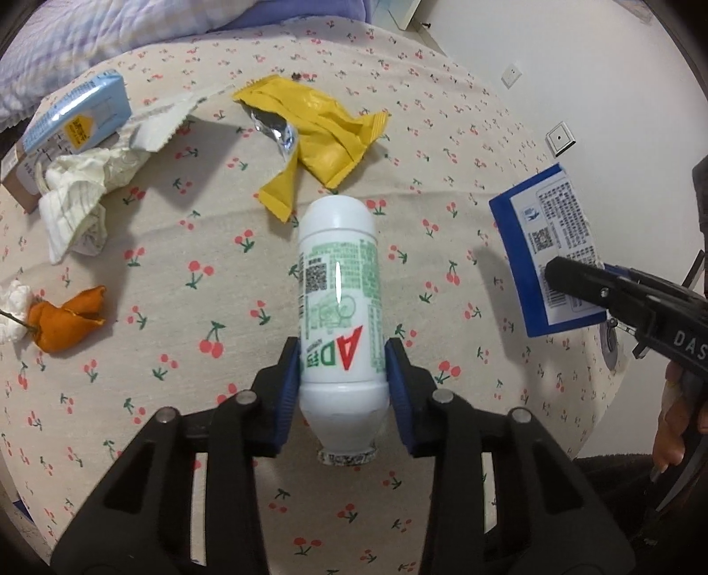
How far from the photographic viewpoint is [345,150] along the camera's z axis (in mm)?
166

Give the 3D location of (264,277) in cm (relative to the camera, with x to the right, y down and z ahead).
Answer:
(-4.0, 0.0, 13.6)

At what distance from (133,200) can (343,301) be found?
5.69 inches

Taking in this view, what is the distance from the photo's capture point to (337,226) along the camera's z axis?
11.1cm

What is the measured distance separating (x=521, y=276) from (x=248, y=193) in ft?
0.556

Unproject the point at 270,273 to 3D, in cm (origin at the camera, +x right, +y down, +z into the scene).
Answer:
(-3.8, -0.3, 13.8)

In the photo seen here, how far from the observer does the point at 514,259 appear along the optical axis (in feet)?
0.455

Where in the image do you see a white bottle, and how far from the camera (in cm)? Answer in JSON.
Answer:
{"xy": [338, 304], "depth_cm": 10.1}

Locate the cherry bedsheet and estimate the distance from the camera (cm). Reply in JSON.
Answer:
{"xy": [442, 132], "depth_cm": 23.6}

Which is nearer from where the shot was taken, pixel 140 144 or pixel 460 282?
pixel 140 144

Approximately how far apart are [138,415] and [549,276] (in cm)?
22.6

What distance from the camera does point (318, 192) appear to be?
162 millimetres

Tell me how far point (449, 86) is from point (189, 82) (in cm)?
32.1

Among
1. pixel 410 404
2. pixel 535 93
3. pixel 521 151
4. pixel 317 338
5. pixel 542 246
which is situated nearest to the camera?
pixel 410 404

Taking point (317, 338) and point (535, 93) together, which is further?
point (535, 93)

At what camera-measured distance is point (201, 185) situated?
0.470ft

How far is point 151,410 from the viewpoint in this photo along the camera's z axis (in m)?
0.096

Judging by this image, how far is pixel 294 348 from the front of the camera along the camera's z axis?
10.6 centimetres

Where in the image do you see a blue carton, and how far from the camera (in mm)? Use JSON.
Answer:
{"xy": [551, 247], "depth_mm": 118}

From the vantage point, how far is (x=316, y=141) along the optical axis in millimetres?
161
